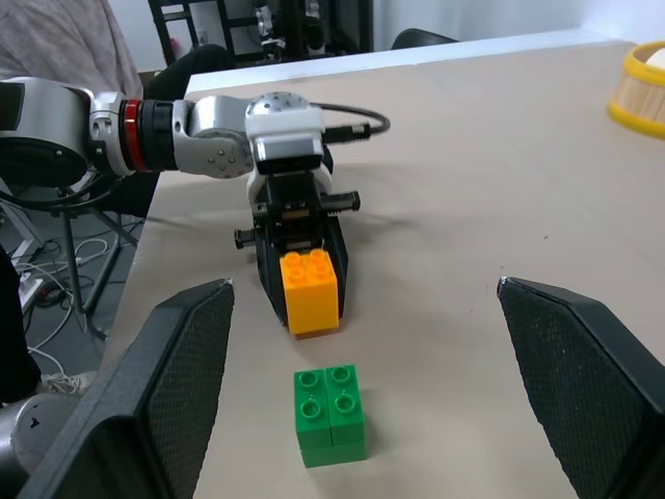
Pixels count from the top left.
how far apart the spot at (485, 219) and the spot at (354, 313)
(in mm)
156 millimetres
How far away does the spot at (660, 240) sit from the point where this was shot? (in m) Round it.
0.33 metres
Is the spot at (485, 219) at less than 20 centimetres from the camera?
No
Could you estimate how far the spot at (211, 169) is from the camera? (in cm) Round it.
34 centimetres
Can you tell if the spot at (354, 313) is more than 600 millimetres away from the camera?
No
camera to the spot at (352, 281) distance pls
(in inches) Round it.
13 inches
